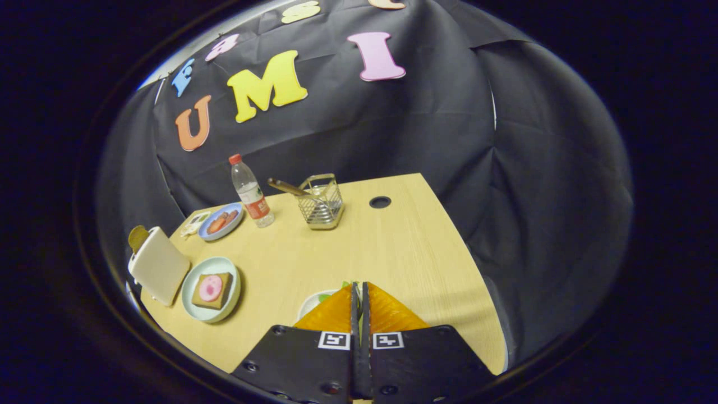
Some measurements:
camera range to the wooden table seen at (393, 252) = 31 centimetres
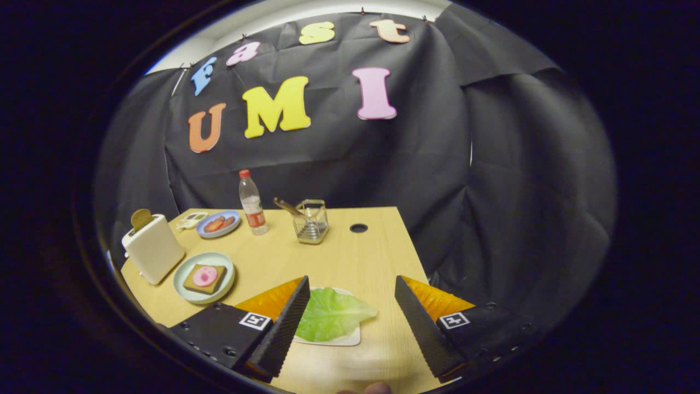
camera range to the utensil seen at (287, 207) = 41 centimetres
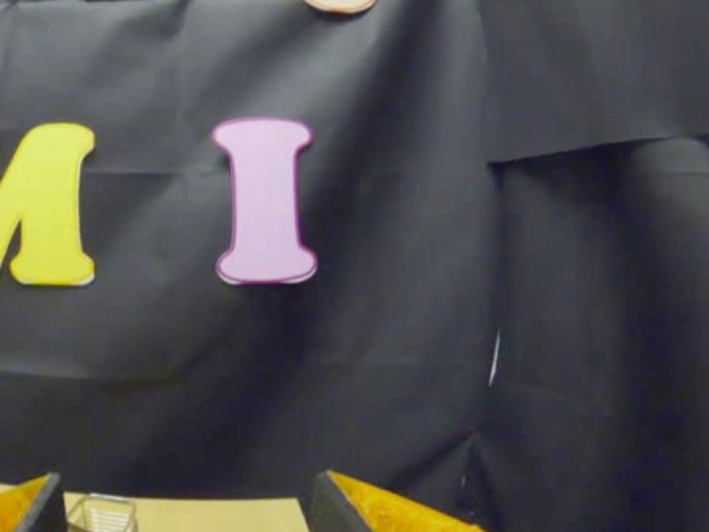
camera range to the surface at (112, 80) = 75 centimetres
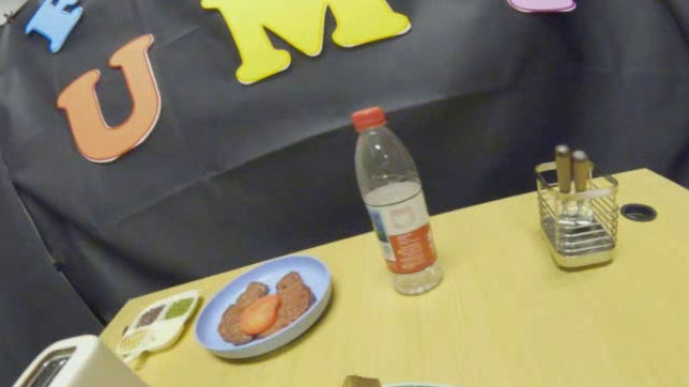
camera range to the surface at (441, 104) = 65 centimetres
